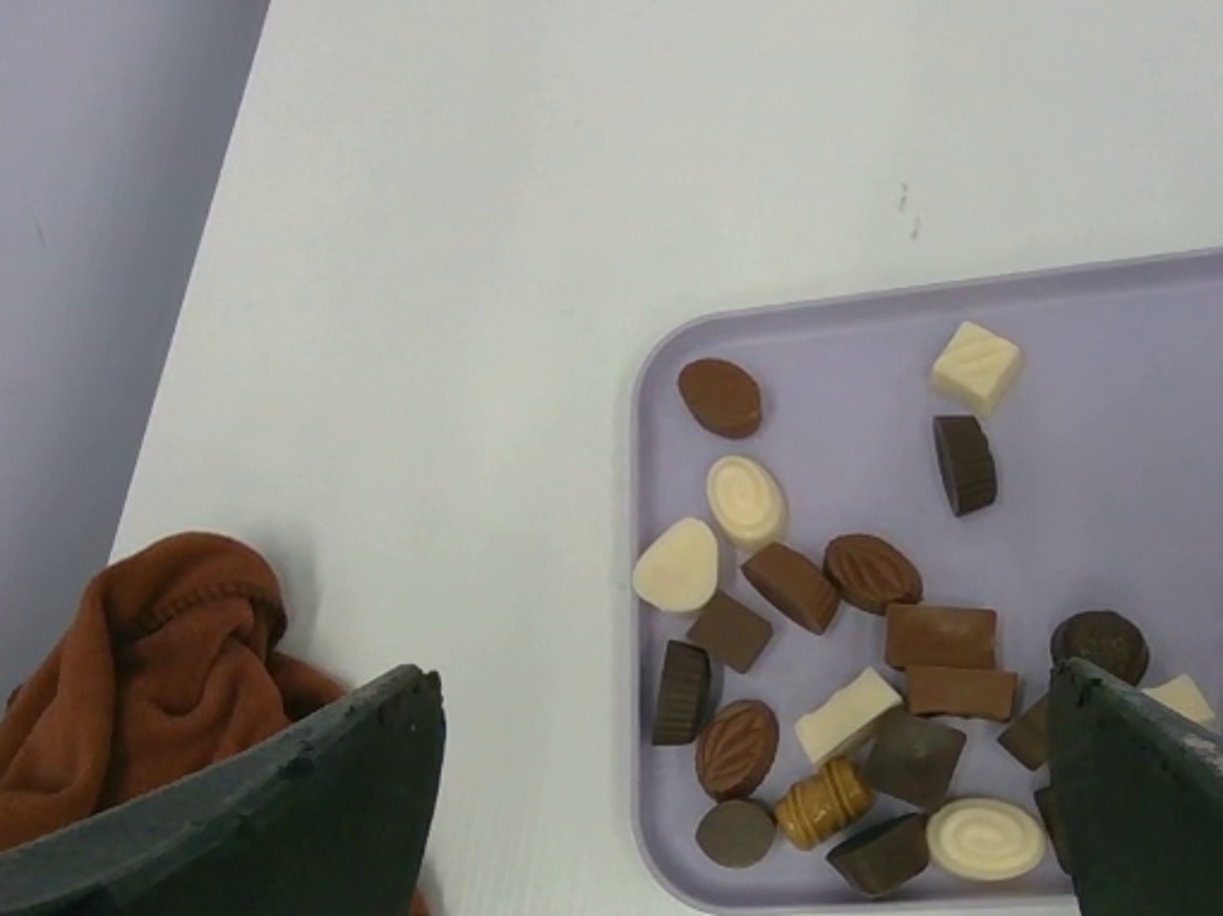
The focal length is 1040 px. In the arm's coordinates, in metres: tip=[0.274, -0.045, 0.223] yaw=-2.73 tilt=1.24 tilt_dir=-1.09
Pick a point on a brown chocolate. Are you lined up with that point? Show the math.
Brown chocolate: pixel (869, 569)
Where the gripper would land, going straight down: (868, 820)
Gap right in the picture ≈ 0.005 m
Gap up in the picture ≈ 0.083 m
Picture right, in the arm's axes = (cos(yaw), sin(yaw)) = (cos(-2.73), sin(-2.73)) = (-0.916, -0.400)
Picture up, in the arm's axes = (-sin(yaw), cos(yaw)) = (0.400, -0.916)
Move = gap right × picture right + gap up × picture up = 0.005 × (-0.916, -0.400) + 0.083 × (0.400, -0.916) = (0.029, -0.078) m
New position = tip + move = (0.274, -0.045) + (0.029, -0.078) = (0.303, -0.123) m
Distance to move = √(0.029² + (-0.078)²) = 0.083 m
Lined up (within 0.02 m)? 0.083 ≥ 0.02, so no
